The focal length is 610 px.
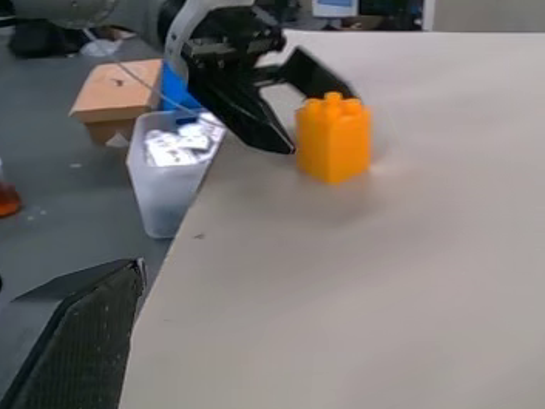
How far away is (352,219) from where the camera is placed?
0.318 meters

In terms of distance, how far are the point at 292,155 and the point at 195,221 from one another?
89mm

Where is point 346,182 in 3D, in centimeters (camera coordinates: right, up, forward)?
(4.4, 1.3, 35.2)

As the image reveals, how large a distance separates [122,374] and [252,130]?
293mm

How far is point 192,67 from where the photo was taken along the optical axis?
38.0 centimetres

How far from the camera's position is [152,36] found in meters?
0.410

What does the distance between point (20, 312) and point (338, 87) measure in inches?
13.90

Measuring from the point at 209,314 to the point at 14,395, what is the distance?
20.0 centimetres

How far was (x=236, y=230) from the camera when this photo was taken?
0.319 metres

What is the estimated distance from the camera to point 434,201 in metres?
0.327

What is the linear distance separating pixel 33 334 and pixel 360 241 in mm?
239

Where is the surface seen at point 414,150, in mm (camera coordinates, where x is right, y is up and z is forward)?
(90, 35, 381)

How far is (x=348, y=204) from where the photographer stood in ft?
1.092

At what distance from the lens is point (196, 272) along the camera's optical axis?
29.0 centimetres

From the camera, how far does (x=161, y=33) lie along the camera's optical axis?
1.319 feet

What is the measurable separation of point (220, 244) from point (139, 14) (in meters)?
0.186

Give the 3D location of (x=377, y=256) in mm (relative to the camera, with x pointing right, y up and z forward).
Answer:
(50, -25, 287)

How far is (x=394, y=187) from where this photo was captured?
0.344 meters
